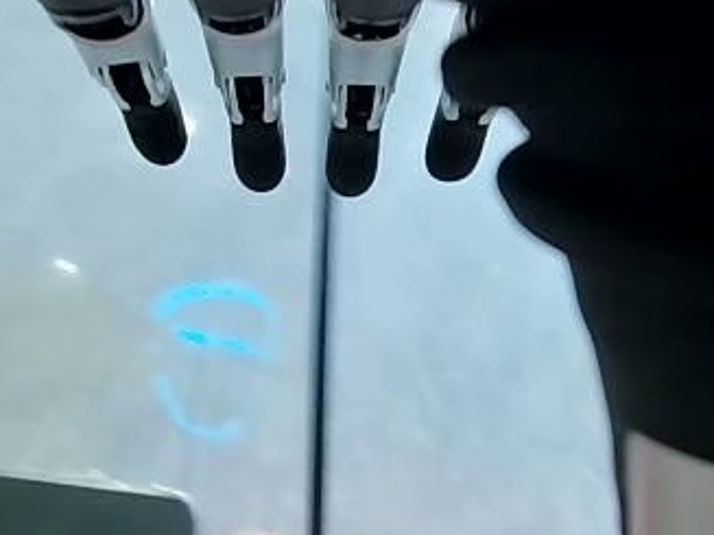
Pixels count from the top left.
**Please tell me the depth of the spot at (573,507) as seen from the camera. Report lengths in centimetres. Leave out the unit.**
33.3

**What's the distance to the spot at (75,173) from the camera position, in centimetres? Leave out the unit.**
24.1

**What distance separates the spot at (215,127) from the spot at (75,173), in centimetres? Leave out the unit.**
6.7

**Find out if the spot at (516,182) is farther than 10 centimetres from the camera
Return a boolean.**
false

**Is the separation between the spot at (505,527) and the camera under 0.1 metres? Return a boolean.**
false

